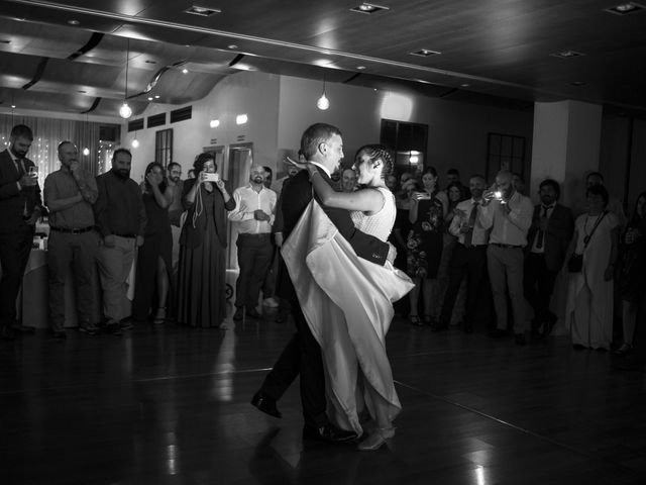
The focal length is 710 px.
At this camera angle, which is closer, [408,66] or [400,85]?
[408,66]

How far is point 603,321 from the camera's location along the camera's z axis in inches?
260

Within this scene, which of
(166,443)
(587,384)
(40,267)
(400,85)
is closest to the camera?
(166,443)

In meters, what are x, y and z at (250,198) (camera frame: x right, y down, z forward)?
(-0.76, -0.46, 7.47)

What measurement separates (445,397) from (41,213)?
376 cm

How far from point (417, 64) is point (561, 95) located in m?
2.12

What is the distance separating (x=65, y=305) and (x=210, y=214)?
1.52 meters

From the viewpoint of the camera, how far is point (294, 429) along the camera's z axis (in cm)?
376

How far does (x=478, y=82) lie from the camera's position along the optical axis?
777 cm

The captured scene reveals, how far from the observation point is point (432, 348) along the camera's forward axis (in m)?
6.24

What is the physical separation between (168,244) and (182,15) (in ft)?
7.59

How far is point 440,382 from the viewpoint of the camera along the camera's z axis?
195 inches

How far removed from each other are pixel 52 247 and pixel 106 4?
2.01 metres

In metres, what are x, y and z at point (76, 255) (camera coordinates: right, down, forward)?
(-2.08, 0.11, 5.99)

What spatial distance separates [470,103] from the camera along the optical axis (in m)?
12.7

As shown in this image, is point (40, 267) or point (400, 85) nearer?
point (40, 267)

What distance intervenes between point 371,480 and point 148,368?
2.36 m

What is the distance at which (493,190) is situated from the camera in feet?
22.7

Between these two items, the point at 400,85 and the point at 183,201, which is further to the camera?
the point at 400,85

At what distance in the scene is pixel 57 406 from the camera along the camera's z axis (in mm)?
3953

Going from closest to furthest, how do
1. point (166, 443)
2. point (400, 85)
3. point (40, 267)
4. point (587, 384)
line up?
point (166, 443) < point (587, 384) < point (40, 267) < point (400, 85)

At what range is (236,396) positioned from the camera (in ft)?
14.2

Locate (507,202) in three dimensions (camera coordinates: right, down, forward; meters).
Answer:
(1.78, -0.39, 6.88)
